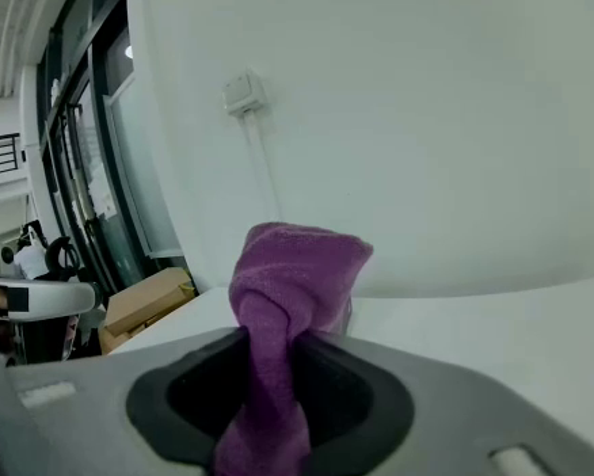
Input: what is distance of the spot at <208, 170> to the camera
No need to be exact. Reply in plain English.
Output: In this image, the depth of the spot at <208, 170> is roughly 53 cm.
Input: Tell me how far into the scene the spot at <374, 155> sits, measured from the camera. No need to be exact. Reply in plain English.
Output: The camera is separated from the spot at <374, 155> by 40 cm.
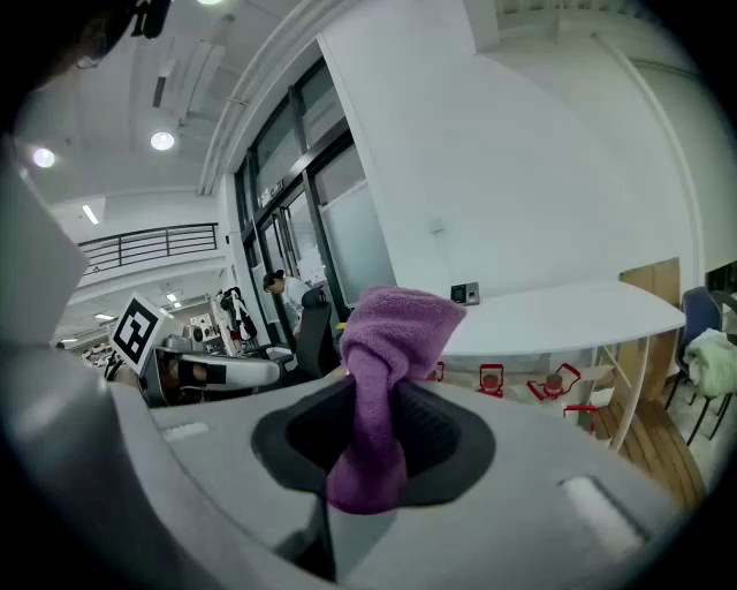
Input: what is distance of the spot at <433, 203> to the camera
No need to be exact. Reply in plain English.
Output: In this image, the depth of the spot at <433, 203> is roughly 104 cm.
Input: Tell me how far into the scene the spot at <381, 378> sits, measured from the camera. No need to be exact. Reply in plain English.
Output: The camera is separated from the spot at <381, 378> by 9 cm.
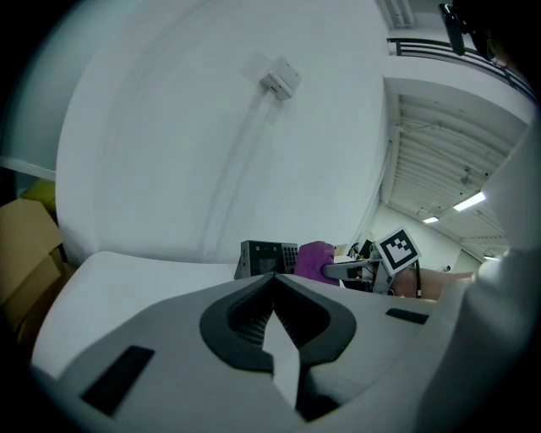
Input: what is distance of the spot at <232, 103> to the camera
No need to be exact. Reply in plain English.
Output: In this image, the depth of the spot at <232, 103> is roughly 22 cm.
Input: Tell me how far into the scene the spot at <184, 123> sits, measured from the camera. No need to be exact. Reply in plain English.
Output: The camera is separated from the spot at <184, 123> by 18 cm.
